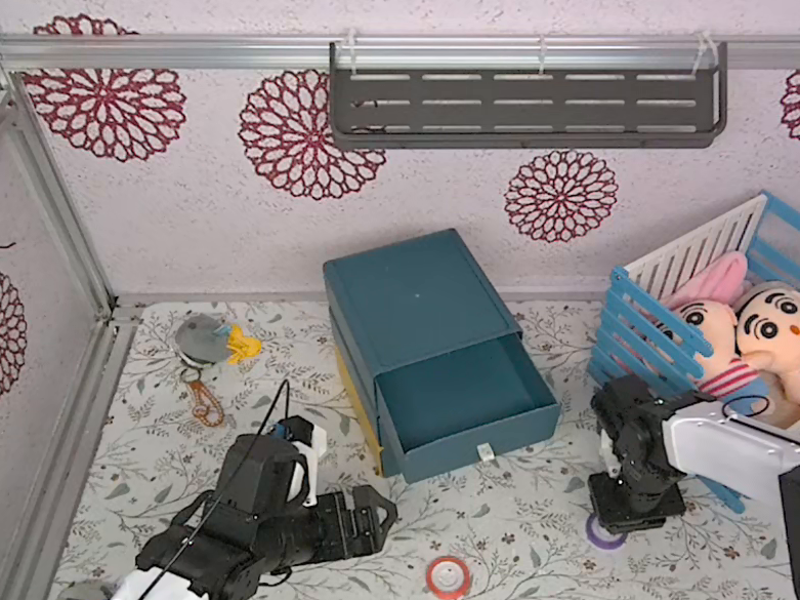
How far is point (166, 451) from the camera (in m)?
1.059
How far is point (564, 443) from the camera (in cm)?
106.8
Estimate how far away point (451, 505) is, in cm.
100.6
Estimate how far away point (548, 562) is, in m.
0.952
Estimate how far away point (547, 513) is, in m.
0.997
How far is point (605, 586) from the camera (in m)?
0.930
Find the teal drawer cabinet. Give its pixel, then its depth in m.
(437, 365), 0.864 m
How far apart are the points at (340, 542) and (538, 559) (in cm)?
32.0
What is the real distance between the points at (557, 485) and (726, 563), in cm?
22.9
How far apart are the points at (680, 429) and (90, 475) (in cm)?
77.4
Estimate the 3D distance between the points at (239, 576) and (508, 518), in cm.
46.8
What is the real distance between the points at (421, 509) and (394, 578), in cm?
10.1
